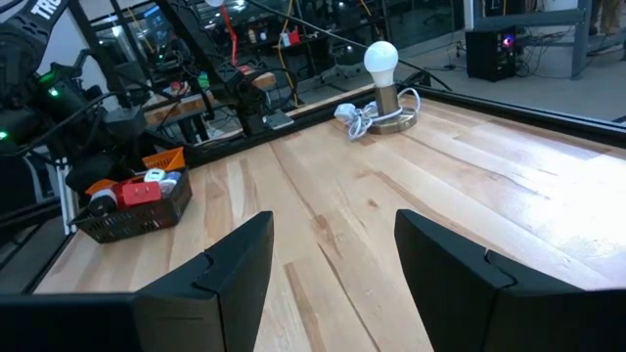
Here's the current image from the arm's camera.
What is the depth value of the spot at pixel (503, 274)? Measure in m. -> approx. 0.063 m
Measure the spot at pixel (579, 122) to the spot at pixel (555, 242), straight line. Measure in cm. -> approx. 22.4 cm
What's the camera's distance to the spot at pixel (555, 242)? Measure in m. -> approx. 0.273 m
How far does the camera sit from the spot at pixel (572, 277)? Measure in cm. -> approx. 23.9 cm
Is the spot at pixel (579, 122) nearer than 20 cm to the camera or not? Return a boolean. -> false
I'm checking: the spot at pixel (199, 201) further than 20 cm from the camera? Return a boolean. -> true
